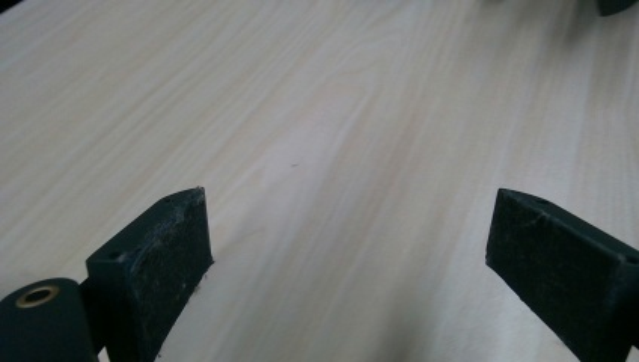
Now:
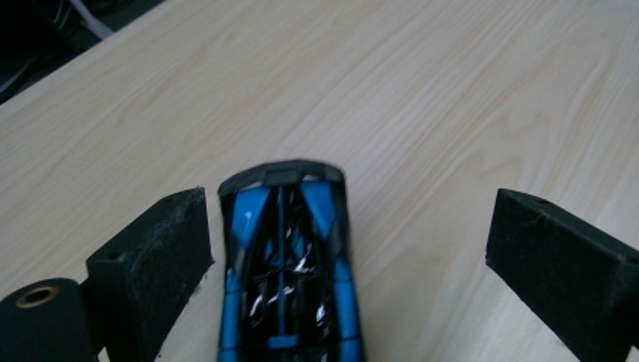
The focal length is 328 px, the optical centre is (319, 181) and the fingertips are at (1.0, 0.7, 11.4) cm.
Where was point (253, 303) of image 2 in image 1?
out of view
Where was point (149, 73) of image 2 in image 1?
out of view
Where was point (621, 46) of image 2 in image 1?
[387, 76]
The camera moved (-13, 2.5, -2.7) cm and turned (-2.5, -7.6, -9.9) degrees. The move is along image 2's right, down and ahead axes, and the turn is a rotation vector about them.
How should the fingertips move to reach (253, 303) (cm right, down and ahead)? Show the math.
In image 1: out of view, so can't triangulate
Estimated depth ≈ 14.2 cm
Right of the camera = (x - centre x) × depth / focal length = (253 - 319) × 14.2 / 328 = -2.9 cm
Down from the camera = (y - centre y) × depth / focal length = (303 - 181) × 14.2 / 328 = 5.3 cm
From the fingertips = (right, down, depth) - fingertips = (-2.9, 5.3, 14.2) - (1.0, 0.7, 11.4) = (-3.9, 4.6, 2.8) cm
Between the fingers? no
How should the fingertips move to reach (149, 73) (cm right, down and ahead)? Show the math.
In image 1: out of view, so can't triangulate
Estimated depth ≈ 28.9 cm
Right of the camera = (x - centre x) × depth / focal length = (149 - 319) × 28.9 / 328 = -15.0 cm
Down from the camera = (y - centre y) × depth / focal length = (73 - 181) × 28.9 / 328 = -9.5 cm
From the fingertips = (right, down, depth) - fingertips = (-15.0, -9.5, 28.9) - (1.0, 0.7, 11.4) = (-16.0, -10.2, 17.5) cm
Between the fingers? no
